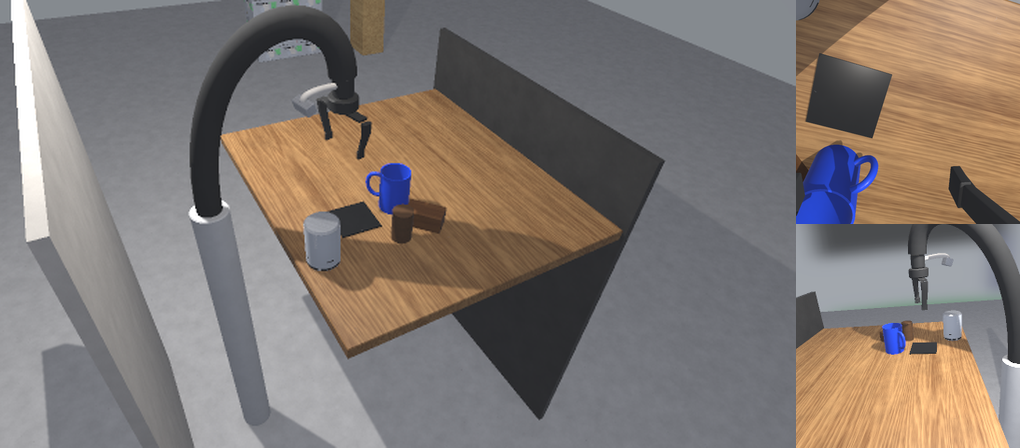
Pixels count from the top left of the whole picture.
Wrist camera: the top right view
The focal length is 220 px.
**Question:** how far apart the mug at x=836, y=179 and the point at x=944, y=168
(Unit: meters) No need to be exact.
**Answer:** ~0.18 m

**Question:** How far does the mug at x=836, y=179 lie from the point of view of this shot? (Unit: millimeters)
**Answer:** ~252 mm

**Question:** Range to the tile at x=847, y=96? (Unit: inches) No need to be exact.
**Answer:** ~12 in

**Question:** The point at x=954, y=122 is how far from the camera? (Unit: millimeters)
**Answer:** ~340 mm

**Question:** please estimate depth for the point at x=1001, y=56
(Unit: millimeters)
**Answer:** ~315 mm

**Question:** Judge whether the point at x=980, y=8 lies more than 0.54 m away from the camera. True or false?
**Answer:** False

